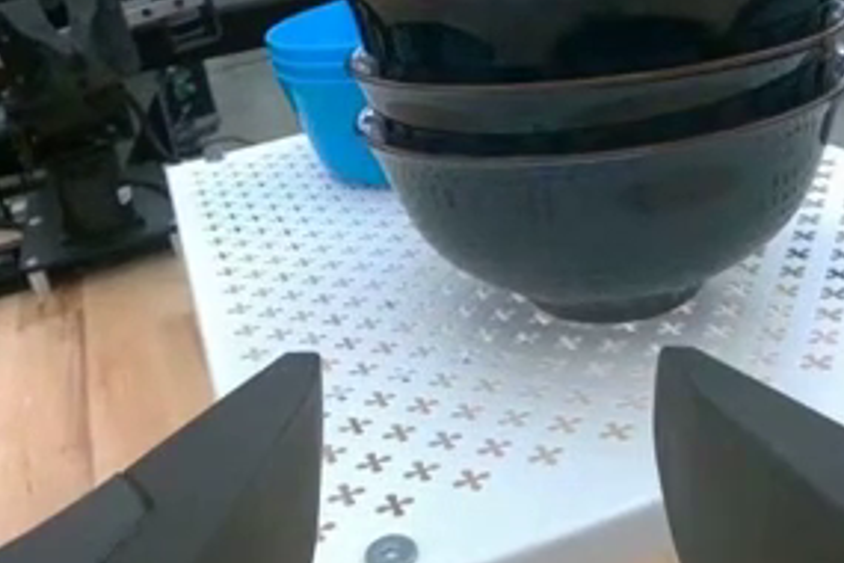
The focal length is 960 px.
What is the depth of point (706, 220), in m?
0.198
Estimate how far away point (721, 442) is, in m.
0.087
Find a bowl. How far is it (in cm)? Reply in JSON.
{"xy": [596, 232], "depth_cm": 19.9}
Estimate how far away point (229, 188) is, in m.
0.409
